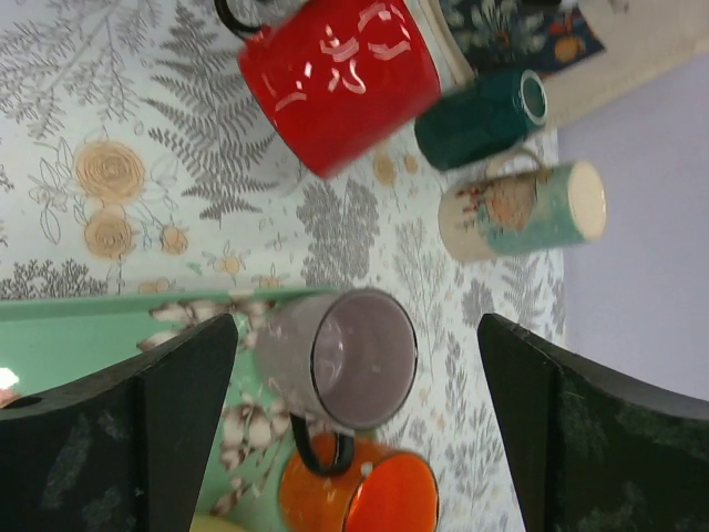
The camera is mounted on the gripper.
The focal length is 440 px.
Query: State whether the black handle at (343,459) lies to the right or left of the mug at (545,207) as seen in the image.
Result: left
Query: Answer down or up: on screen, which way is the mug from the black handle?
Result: up
